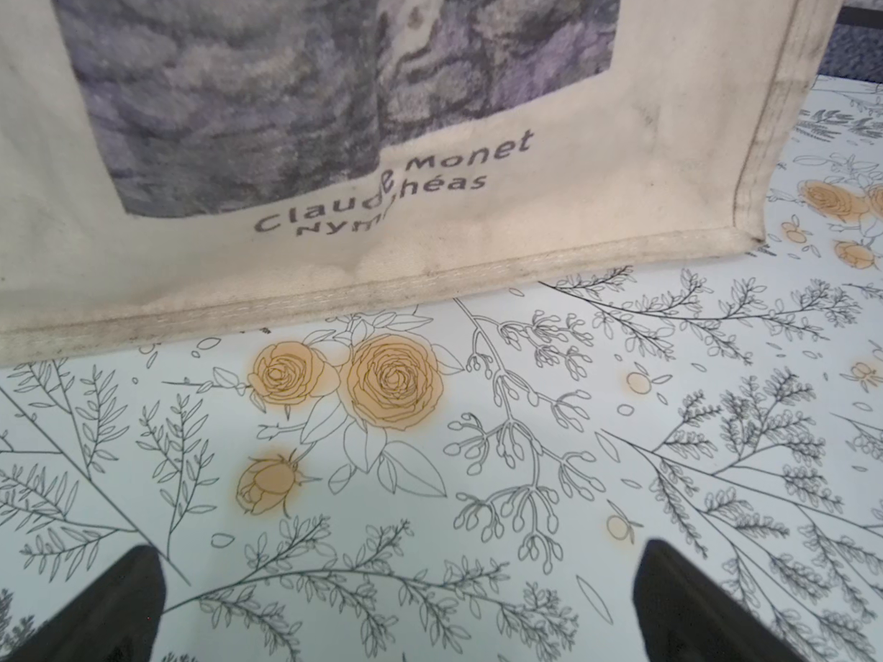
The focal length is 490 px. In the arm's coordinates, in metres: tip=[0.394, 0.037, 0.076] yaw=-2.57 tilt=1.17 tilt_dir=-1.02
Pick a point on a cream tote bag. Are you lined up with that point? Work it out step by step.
Cream tote bag: pixel (161, 100)
Where the gripper would land if it went straight down: (383, 620)
Offset right in the image ≈ -0.049 m
Offset up in the image ≈ 0.071 m
Image right, in the arm's axes = (cos(yaw), sin(yaw)) = (cos(-2.57), sin(-2.57)) = (-0.841, -0.541)
Image up, in the arm's axes = (-sin(yaw), cos(yaw)) = (0.541, -0.841)
Move = offset right * image right + offset up * image up = -0.049 * (-0.841, -0.541) + 0.071 * (0.541, -0.841) = (0.080, -0.033) m
Target = tip + move = (0.394, 0.037) + (0.080, -0.033) = (0.474, 0.004) m
Distance to move = sqrt(0.080^2 + (-0.033)^2) = 0.087 m
Lined up (within 0.02 m)? 0.087 >= 0.02, so no
